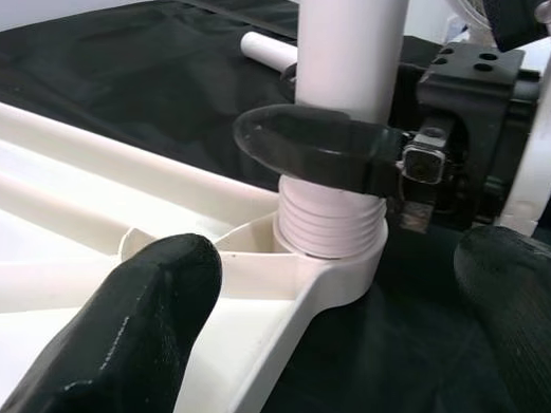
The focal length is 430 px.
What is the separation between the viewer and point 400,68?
15.7 cm

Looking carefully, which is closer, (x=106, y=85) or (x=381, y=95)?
(x=381, y=95)

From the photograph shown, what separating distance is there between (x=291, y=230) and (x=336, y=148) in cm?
6.1

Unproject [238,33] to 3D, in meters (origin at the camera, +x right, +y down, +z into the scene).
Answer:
(-0.040, -0.189, 0.473)

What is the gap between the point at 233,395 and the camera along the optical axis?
6.22 inches

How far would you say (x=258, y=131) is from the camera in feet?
0.51

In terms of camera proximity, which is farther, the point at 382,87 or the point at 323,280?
the point at 323,280

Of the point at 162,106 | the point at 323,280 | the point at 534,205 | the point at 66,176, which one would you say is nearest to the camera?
the point at 534,205

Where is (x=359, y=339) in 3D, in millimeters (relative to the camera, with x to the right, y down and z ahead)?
(38, 61, 193)

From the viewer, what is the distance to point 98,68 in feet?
1.29

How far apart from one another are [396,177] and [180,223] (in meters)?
0.14

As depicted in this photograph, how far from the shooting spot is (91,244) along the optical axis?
0.22m

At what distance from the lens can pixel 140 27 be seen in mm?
481

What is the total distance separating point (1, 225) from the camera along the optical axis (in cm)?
23.0

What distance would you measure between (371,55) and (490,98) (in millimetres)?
40

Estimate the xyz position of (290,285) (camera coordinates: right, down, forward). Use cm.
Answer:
(0.7, 3.6, 19.3)

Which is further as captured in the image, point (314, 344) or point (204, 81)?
point (204, 81)

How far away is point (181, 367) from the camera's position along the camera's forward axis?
79mm

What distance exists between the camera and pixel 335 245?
185 millimetres

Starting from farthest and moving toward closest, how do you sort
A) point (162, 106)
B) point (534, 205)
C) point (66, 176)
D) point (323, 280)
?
point (162, 106), point (66, 176), point (323, 280), point (534, 205)

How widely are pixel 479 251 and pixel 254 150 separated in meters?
0.09

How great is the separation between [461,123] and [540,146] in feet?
0.08

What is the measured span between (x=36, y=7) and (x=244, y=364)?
48.6 cm
